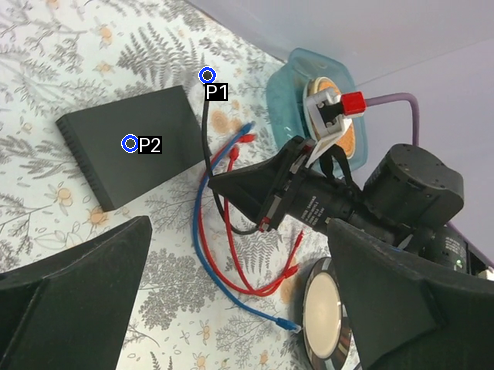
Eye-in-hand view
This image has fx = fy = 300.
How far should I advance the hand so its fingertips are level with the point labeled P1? The point labeled P1 is 346 millimeters ahead.
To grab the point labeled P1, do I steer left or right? My answer: left.
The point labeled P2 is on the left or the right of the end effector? Should be left.
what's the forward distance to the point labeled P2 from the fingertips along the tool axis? 157 millimeters ahead.
